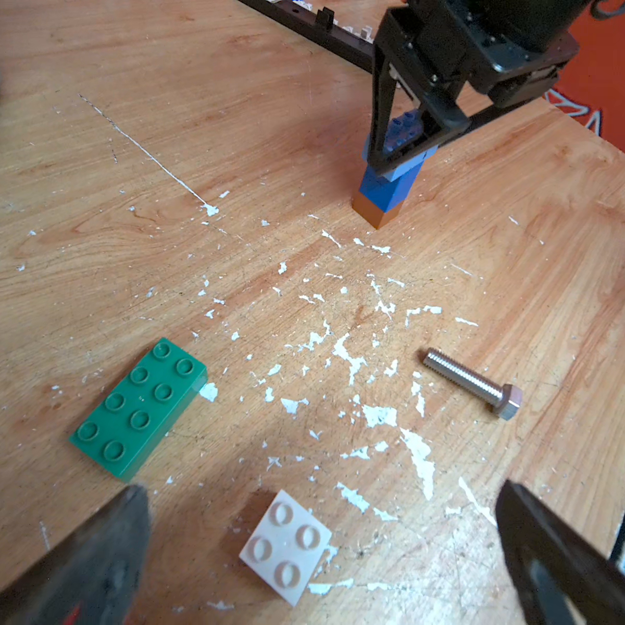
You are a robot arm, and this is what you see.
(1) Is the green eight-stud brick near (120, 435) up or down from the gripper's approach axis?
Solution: down
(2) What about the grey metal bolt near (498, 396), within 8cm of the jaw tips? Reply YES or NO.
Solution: NO
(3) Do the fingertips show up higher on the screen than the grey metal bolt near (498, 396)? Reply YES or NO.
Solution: NO
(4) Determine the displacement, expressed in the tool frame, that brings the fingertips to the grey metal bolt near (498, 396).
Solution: 12.0cm right, 7.0cm down, 12.0cm forward
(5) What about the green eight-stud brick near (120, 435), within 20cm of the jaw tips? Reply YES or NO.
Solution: YES
